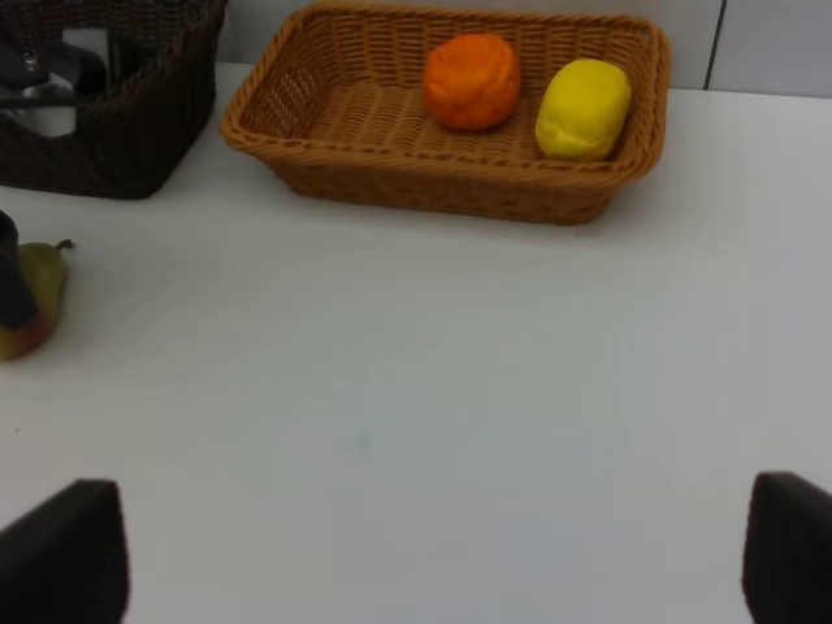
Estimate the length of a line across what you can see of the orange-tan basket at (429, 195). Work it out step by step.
True size: about 29.7 cm
Opposite edges: (232, 100), (664, 124)
Apparent size = sqrt((664 - 232)^2 + (124 - 100)^2) = 433 px
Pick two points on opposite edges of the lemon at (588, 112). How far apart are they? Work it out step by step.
True size: about 5.6 cm
Opposite edges: (543, 100), (623, 122)
Apparent size = sqrt((623 - 543)^2 + (122 - 100)^2) = 83 px
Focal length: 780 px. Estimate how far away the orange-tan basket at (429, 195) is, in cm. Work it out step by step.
Distance from the camera = focal length * true size / apparent size = 780 * 29.7 / 433 = 53.5 cm
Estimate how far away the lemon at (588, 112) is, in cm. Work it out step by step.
Distance from the camera = focal length * true size / apparent size = 780 * 5.6 / 83 = 52.6 cm
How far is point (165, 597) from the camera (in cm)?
39.2
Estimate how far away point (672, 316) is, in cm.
48.4
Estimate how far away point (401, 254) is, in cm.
54.5
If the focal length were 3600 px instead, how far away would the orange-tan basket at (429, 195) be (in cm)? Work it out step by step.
Distance from the camera = focal length * true size / apparent size = 3600 * 29.7 / 433 = 246.9 cm
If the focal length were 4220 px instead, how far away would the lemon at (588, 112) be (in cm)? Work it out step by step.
Distance from the camera = focal length * true size / apparent size = 4220 * 5.6 / 83 = 284.7 cm
